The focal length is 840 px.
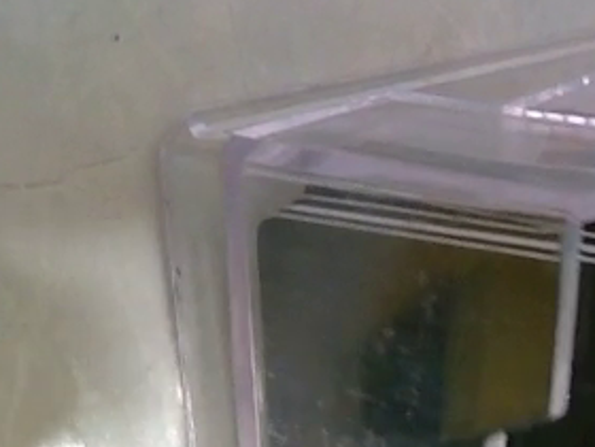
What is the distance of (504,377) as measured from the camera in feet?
0.283

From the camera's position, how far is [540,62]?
0.135 meters

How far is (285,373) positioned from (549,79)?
0.063 m

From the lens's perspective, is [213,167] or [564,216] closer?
[564,216]

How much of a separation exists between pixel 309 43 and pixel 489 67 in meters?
0.035

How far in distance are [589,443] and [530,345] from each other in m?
0.014

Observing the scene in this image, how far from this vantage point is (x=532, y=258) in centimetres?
8.1

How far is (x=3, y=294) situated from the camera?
0.308 ft

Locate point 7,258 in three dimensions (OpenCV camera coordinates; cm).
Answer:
(-3.1, 0.4, 9.3)

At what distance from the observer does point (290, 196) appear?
9.8cm

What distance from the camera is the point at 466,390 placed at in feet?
0.293

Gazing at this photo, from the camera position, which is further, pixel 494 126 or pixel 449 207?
pixel 494 126

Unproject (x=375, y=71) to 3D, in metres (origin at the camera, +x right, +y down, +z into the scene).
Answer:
(0.011, -0.021, 0.116)

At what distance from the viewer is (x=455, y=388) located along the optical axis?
0.090 metres

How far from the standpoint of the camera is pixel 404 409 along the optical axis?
9.4 cm

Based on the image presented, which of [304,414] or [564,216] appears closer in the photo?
[564,216]

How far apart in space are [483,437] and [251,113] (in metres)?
0.048

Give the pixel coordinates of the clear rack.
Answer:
(415, 135)
